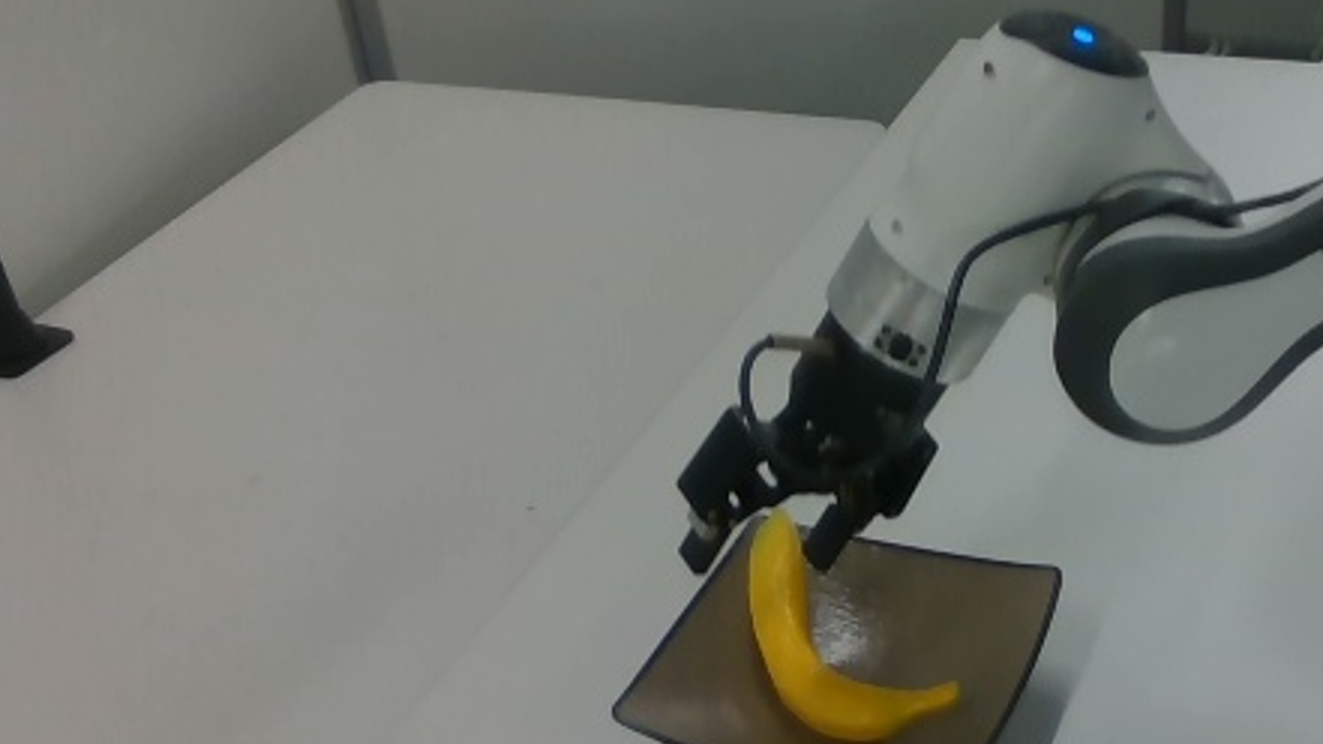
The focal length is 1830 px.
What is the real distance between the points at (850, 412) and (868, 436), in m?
0.017
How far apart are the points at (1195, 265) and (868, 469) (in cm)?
25.1
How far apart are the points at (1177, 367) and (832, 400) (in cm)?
20.0
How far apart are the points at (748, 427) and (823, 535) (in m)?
0.136
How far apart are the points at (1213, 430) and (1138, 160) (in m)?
0.136
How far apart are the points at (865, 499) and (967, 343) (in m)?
0.140
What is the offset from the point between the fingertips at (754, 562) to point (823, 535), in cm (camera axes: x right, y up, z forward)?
3.8, 1.5, 2.1
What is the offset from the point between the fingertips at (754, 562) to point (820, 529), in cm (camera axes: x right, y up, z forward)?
3.7, 1.9, 2.3
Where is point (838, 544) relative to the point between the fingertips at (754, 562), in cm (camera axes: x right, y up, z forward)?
4.7, 1.0, 1.2
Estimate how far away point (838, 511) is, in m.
1.040
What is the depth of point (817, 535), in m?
1.052
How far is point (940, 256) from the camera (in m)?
0.870
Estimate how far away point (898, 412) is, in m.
0.928
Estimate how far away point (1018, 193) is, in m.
0.845
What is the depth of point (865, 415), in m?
0.925
